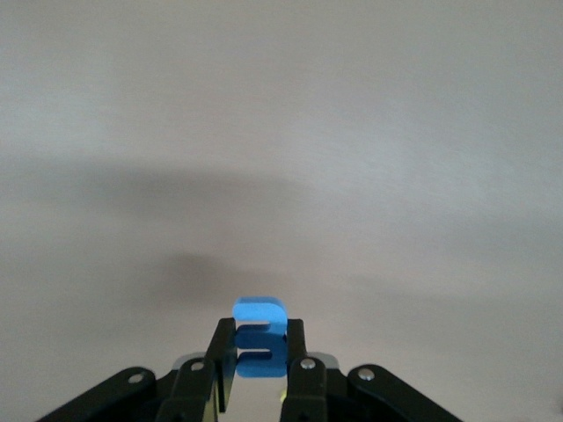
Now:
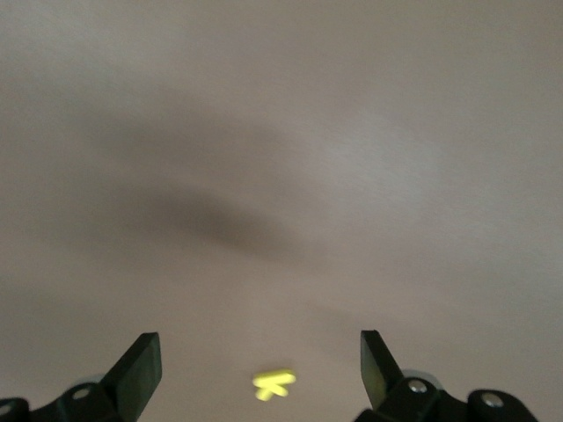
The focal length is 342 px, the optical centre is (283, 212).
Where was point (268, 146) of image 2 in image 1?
[162, 136]
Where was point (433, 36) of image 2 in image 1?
out of view
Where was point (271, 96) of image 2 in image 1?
[148, 82]
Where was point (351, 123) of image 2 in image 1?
[241, 85]
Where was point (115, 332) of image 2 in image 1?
[65, 386]
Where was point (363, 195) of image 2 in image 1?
[281, 158]
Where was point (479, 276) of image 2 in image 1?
[444, 211]
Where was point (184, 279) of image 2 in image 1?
[119, 306]
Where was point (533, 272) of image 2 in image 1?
[503, 189]
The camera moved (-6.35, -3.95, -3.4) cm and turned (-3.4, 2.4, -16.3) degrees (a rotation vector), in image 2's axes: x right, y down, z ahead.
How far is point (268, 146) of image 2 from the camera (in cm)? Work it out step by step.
Match in image 1: (162, 136)
Lens distortion: small
With the camera's turn undone = (162, 136) rotated by (3.4, -2.4, 16.3) degrees = (174, 79)
Disparity in x = 174 - 268 = -94 px
Pixels from centre = 174 - 283 = -109 px
Depth = (focal length * move right - pixels from centre * move ahead) / disparity = (342 * (-6.35) - (-109) * (-3.4)) / (-94) = (-2171.7 - 370.6) / (-94) = -2542.3 / (-94) = 27.0 cm
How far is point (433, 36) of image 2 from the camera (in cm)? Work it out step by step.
Match in image 1: out of view, so can't triangulate
Estimated depth: about 25.4 cm
